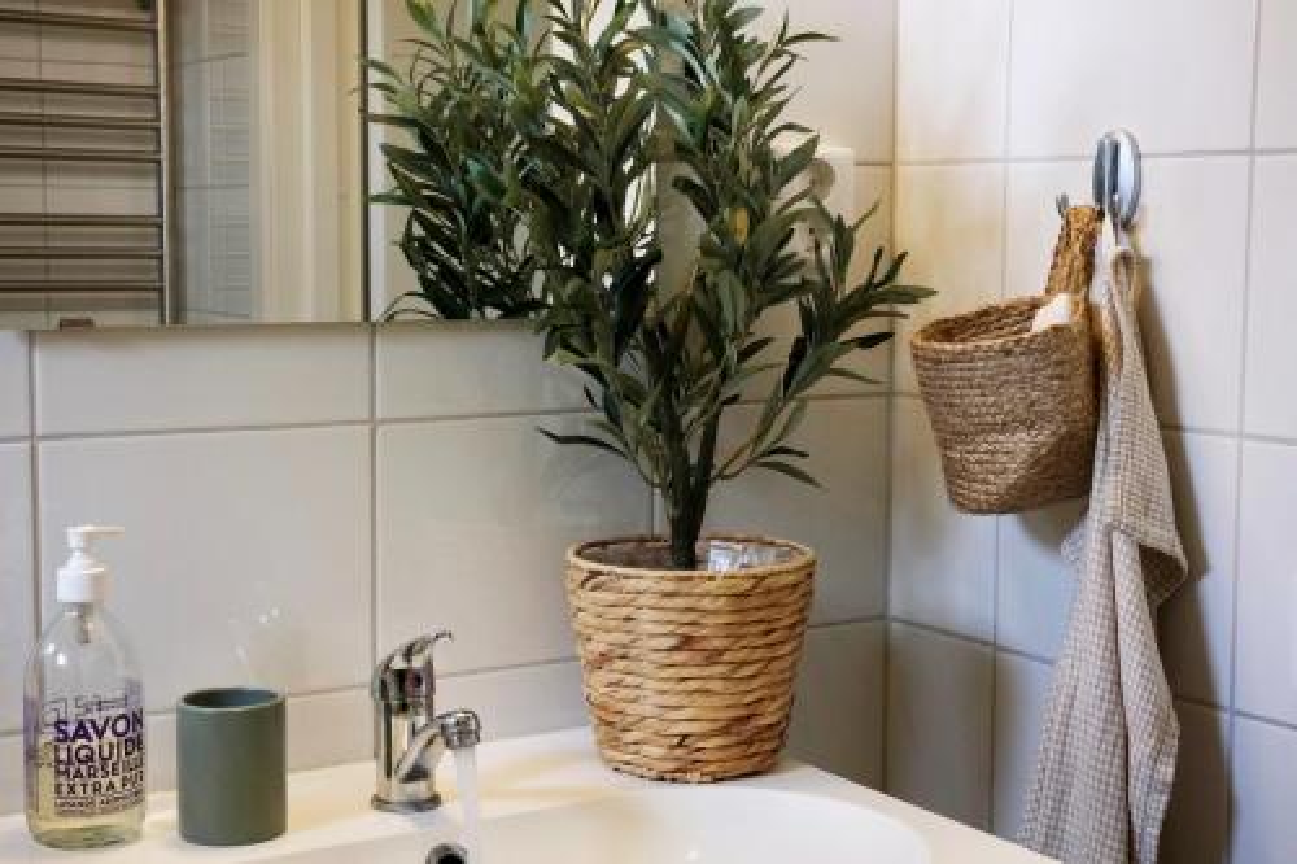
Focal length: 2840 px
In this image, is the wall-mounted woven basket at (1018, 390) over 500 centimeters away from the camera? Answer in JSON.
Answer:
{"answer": false}
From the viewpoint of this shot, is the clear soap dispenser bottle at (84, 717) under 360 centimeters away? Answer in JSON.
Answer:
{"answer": true}
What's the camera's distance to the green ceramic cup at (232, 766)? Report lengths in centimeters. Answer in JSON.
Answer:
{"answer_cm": 196.0}
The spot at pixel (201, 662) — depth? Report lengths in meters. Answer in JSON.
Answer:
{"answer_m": 2.090}
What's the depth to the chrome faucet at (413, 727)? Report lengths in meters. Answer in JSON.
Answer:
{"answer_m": 2.072}
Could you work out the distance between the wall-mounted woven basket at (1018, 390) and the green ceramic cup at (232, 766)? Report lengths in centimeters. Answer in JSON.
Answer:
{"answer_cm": 63.5}
